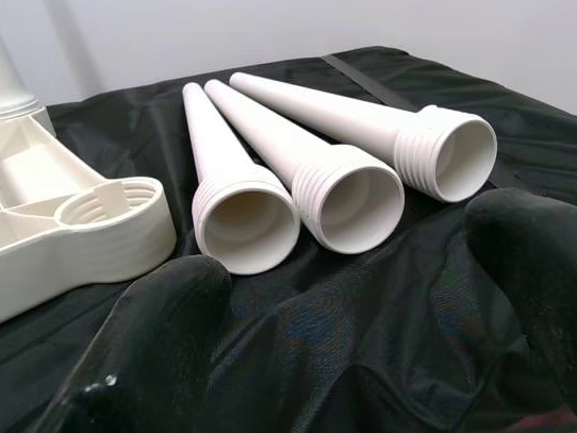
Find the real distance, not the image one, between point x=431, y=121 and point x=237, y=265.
122 millimeters
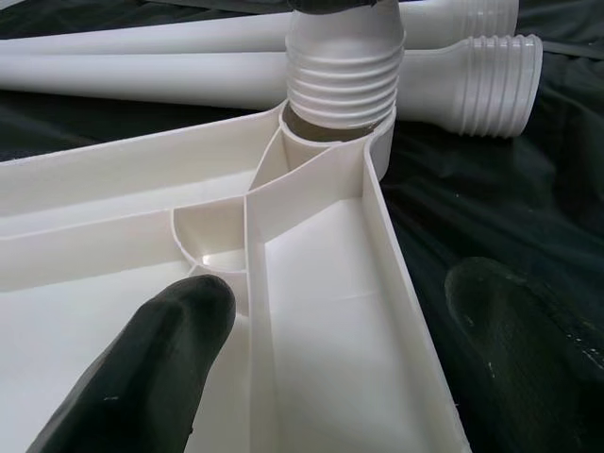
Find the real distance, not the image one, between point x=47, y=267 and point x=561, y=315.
200 millimeters
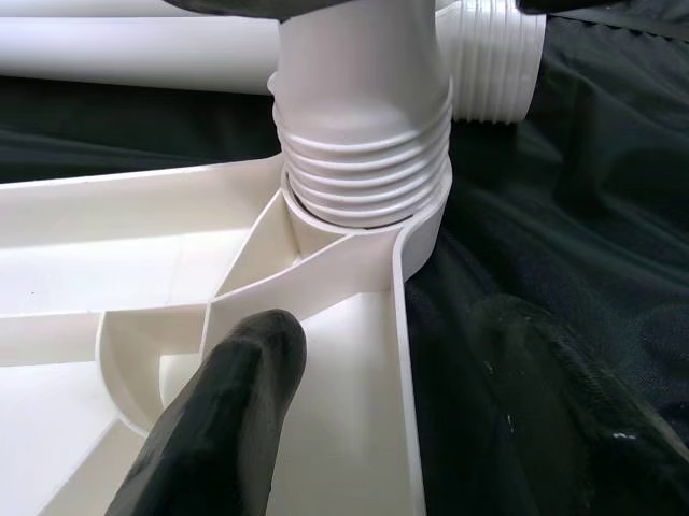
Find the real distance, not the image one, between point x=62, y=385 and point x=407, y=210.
138 millimeters
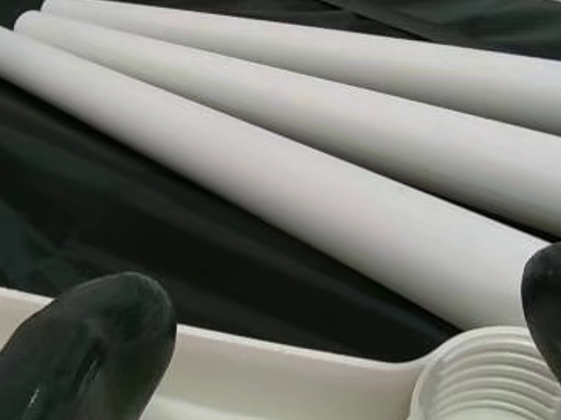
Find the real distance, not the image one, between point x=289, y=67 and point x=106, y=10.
125 millimeters
